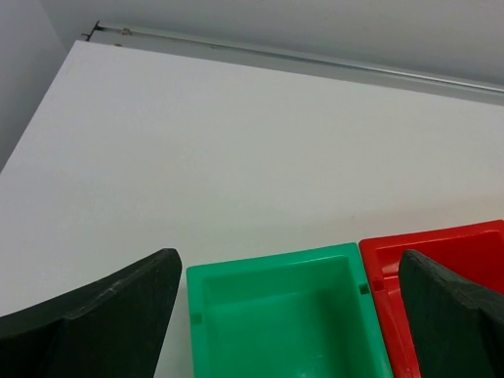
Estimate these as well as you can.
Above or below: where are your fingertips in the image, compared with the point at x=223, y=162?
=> below
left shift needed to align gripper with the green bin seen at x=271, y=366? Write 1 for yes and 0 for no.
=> 1
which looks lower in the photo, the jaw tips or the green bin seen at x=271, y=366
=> the green bin seen at x=271, y=366
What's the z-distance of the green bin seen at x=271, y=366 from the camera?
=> roughly 297 mm
